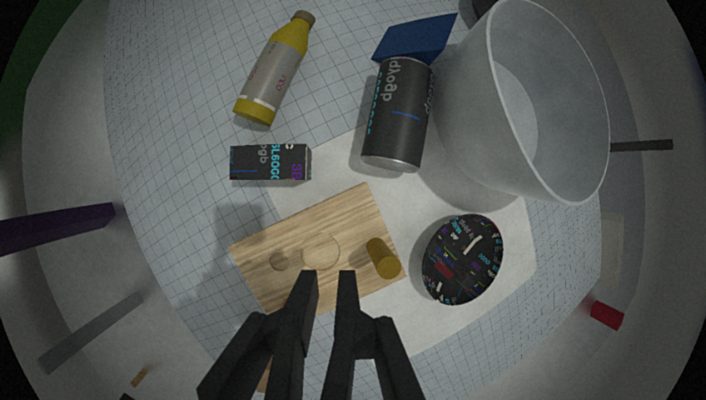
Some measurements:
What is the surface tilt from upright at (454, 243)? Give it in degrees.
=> About 90 degrees.
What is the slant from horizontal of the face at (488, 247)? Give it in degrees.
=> About 37 degrees.
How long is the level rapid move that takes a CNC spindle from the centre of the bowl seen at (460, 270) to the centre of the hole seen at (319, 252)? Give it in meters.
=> About 0.188 m.
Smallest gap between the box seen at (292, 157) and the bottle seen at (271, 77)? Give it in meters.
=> About 0.028 m.
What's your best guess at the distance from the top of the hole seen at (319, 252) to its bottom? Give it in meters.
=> About 0.004 m.
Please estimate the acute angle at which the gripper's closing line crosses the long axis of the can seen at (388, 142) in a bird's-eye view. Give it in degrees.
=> About 77 degrees.
